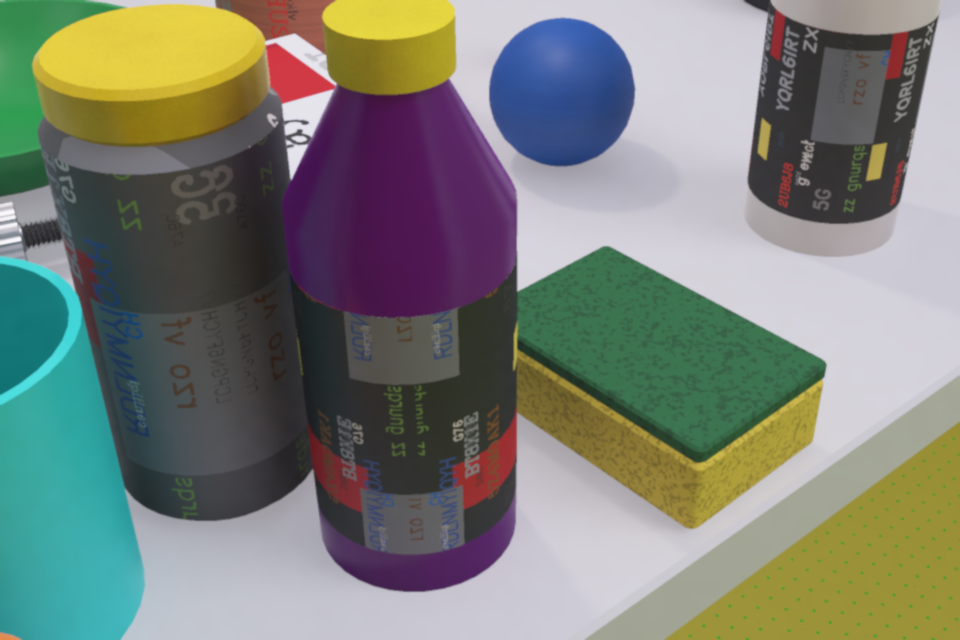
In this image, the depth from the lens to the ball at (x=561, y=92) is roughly 51 centimeters.
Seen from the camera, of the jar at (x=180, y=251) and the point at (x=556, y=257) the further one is the point at (x=556, y=257).
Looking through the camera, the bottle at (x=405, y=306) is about 30 centimeters away.
